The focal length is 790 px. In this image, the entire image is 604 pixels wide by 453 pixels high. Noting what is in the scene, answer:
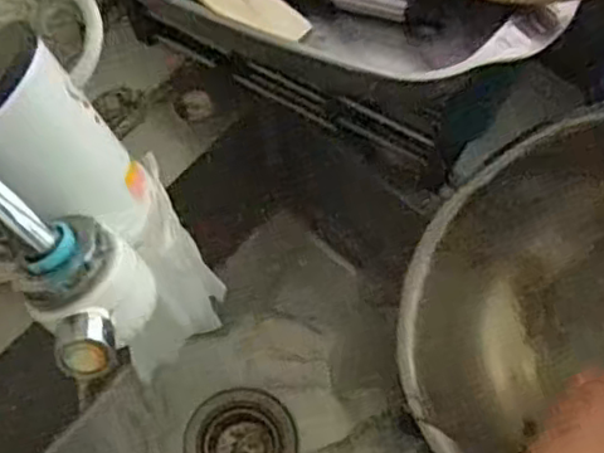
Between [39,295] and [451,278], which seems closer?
[39,295]

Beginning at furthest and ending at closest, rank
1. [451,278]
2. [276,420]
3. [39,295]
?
[276,420]
[451,278]
[39,295]

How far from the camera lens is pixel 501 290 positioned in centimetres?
58.3

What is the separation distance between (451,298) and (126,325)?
27.7 centimetres

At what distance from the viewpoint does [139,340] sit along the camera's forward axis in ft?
1.810

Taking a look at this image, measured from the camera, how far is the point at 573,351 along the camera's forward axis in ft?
1.809

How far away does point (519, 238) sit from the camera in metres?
0.602

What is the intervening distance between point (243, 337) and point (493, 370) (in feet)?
1.054

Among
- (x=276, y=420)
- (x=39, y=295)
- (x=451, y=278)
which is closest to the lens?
(x=39, y=295)

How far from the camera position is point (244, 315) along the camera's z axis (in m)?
0.819

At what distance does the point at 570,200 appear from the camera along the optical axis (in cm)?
59.5

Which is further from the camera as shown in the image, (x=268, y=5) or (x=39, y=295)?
(x=268, y=5)

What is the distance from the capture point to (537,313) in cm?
57.3

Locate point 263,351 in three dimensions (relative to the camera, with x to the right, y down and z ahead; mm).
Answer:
(-39, 132, 808)

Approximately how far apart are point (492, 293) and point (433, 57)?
0.188m

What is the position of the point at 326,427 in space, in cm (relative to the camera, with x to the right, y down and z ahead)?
(2.5, 20.5, 78.2)

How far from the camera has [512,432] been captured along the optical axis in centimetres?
53.0

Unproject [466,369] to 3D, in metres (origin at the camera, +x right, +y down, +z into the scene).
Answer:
(0.119, 0.104, 0.559)

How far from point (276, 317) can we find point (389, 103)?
0.982 feet

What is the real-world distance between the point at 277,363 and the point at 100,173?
0.445m

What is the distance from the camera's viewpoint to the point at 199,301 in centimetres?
50.3

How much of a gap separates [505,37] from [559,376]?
237 millimetres
